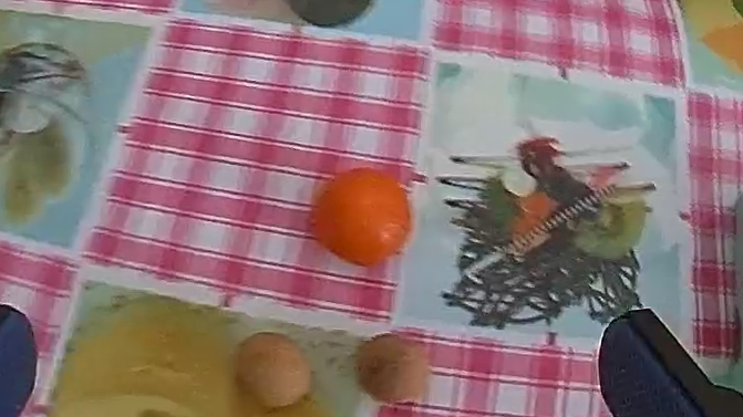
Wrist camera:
* **the small brown fruit at pixel (389, 363) physical width:** 1 inch
